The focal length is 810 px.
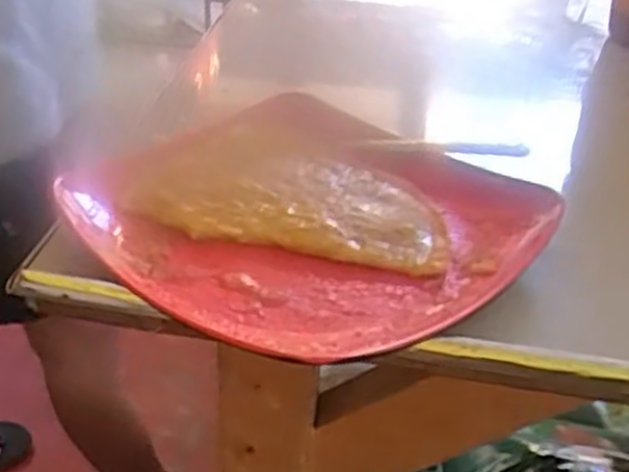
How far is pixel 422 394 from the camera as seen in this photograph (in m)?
0.520

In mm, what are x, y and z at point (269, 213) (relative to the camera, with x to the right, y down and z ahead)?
(-23, -11, 409)

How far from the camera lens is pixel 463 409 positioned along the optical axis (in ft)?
1.703

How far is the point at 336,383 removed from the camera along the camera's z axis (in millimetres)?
536

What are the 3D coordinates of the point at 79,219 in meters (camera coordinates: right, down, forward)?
(-0.115, -0.008, 0.391)

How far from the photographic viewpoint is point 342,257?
0.391 m

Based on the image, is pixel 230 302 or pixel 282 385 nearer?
pixel 230 302

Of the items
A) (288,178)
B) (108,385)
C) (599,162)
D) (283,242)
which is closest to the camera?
(283,242)

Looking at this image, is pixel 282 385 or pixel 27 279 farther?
pixel 282 385

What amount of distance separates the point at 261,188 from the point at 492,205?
117 millimetres

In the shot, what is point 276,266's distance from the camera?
15.06 inches

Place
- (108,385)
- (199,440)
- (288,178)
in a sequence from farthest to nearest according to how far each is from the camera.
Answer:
(199,440)
(108,385)
(288,178)

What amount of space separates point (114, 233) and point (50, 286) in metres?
0.040

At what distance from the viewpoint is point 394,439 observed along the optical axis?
0.546 metres

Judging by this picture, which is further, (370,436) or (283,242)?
(370,436)

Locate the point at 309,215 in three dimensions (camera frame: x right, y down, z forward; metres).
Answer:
(-0.003, -0.010, 0.411)

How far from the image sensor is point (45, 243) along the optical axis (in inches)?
14.52

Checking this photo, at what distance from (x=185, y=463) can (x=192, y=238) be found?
1.072 metres

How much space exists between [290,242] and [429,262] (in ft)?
0.217

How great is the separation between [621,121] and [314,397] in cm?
41.6

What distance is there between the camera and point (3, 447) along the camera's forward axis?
1.281m

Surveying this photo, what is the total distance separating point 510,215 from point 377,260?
72mm

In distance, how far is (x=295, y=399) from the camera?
544mm
